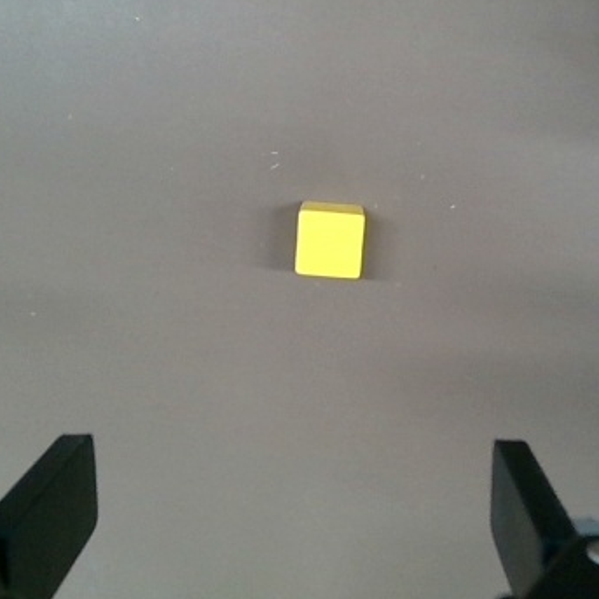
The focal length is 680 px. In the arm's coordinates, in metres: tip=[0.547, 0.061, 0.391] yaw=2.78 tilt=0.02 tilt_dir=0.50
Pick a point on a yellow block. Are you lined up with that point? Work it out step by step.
Yellow block: at (330, 229)
Going straight down, the gripper lands at: (332, 229)
Offset right in the image ≈ -0.001 m
Offset up in the image ≈ 0.000 m
Image right, in the arm's axes = (cos(yaw), sin(yaw)) = (cos(2.78), sin(2.78)) = (-0.935, 0.354)
Image up, in the arm's axes = (-sin(yaw), cos(yaw)) = (-0.354, -0.935)
Move = offset right × image right + offset up × image up = -0.001 × (-0.935, 0.354) + 0.000 × (-0.354, -0.935) = (0.001, 0.000) m
Target = tip + move = (0.547, 0.061) + (0.001, 0.000) = (0.548, 0.061) m
Length of the move = √(0.001² + 0.000²) = 0.001 m
Lined up (within 0.02 m)? 0.001 < 0.02, so yes
